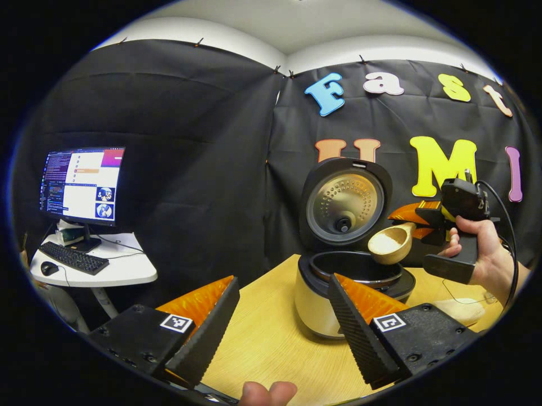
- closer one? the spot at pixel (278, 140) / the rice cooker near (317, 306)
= rice cooker near (317, 306)
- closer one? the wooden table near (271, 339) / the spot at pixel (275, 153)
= wooden table near (271, 339)
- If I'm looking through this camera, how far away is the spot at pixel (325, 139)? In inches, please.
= 32.4
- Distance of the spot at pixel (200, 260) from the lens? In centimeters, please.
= 77.3
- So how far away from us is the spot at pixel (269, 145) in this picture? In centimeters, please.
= 96.1
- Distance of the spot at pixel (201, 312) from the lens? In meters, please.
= 0.081
